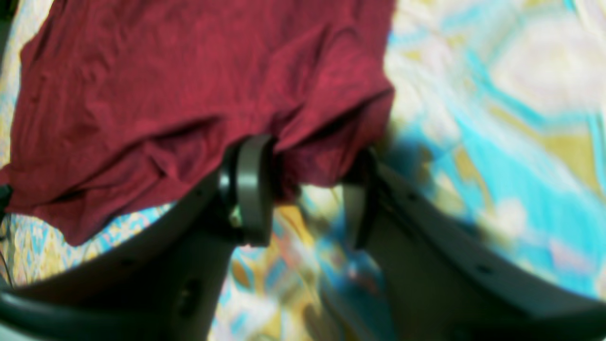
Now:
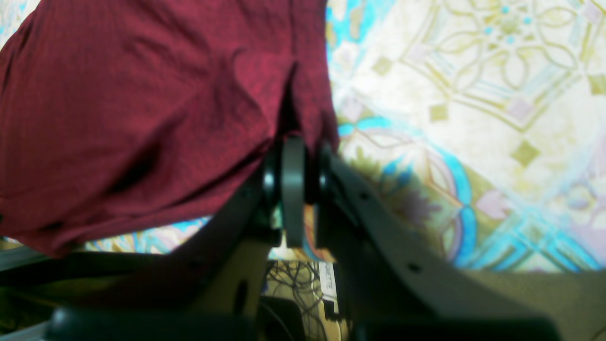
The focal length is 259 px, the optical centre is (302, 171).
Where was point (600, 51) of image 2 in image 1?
out of view
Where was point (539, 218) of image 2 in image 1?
out of view
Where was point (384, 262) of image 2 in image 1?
on the gripper
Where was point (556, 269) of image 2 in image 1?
out of view
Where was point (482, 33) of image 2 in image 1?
out of view
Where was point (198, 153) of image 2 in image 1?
out of view
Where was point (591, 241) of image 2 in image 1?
out of view
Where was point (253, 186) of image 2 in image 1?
on the gripper
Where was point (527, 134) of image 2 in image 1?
out of view
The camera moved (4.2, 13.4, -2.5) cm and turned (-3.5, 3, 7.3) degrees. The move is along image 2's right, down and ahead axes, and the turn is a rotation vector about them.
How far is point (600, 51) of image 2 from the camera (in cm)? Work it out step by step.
Same point in image 1: out of view, so can't triangulate
Depth by eye ≈ 8.6 cm
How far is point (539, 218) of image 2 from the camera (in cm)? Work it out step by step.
Same point in image 1: out of view, so can't triangulate
Depth by eye ≈ 9.6 cm
